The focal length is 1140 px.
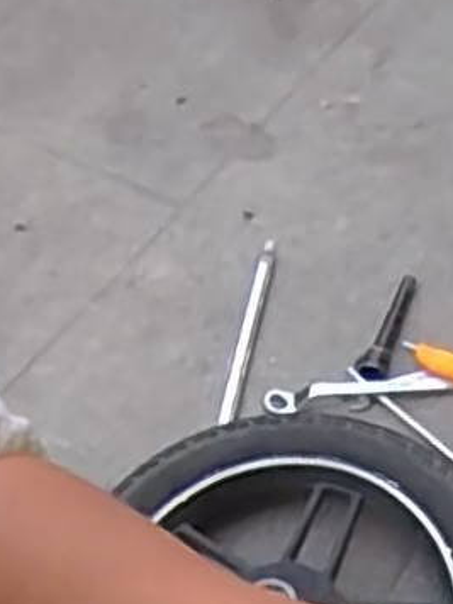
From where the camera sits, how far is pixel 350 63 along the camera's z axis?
1359mm

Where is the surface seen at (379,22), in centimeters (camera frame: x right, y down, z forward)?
(18.6, -33.9, 138.8)

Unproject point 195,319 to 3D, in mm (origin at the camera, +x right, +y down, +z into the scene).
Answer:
(-29, 18, 1108)

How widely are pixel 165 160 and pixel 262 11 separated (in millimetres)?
307

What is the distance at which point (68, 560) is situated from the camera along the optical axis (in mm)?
271

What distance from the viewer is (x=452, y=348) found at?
1032 millimetres

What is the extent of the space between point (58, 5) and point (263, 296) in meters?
0.61

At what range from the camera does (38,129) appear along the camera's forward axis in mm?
1319

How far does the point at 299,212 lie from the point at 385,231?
0.09 meters

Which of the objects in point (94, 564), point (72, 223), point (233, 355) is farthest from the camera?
point (72, 223)

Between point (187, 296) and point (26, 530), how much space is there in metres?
0.85

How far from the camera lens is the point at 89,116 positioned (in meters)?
1.33

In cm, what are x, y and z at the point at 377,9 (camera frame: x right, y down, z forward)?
(18.7, -36.1, 140.9)

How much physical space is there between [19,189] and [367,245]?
1.313ft

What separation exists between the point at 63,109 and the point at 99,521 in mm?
1107

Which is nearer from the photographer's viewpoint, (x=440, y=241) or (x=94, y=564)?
(x=94, y=564)

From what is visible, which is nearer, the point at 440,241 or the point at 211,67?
the point at 440,241

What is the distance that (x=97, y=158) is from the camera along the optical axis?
1.27 meters

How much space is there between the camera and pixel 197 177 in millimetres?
1238

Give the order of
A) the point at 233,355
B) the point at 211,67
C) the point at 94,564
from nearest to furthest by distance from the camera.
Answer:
the point at 94,564, the point at 233,355, the point at 211,67

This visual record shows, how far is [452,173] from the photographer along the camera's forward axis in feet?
3.96

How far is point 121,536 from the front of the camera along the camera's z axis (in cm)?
27.7

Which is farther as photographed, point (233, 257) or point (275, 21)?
point (275, 21)
